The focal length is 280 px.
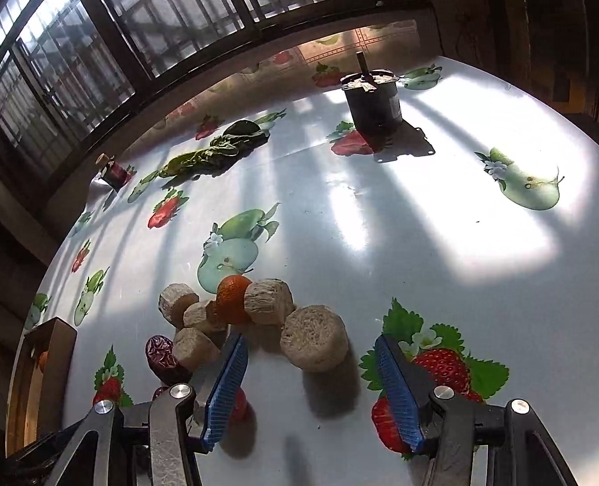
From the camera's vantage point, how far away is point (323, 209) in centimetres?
22.6

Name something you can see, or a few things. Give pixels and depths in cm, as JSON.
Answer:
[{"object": "black motor-like cylinder", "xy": [372, 100], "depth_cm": 24.9}, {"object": "beige chunk", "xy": [314, 344], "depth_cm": 12.3}]

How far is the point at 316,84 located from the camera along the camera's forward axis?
1.492 ft

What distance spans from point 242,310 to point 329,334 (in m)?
0.07

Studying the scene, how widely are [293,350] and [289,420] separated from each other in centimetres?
4.5

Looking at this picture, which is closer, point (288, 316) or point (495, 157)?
point (288, 316)

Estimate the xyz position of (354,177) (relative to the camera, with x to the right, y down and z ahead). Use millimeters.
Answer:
(49, -60, 240)

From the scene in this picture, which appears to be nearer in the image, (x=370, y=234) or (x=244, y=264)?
(x=370, y=234)

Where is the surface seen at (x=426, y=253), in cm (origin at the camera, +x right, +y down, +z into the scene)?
(8.2, 0.6, 16.4)

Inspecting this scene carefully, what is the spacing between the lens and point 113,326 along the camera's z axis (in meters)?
0.24

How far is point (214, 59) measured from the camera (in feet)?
3.19

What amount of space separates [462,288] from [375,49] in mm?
493

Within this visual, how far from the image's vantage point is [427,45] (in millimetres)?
391

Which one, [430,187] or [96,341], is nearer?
[430,187]

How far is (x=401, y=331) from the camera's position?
0.14 metres

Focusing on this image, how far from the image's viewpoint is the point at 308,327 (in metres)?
0.13

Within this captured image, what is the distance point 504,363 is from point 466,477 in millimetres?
96

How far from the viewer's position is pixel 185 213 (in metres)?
0.31
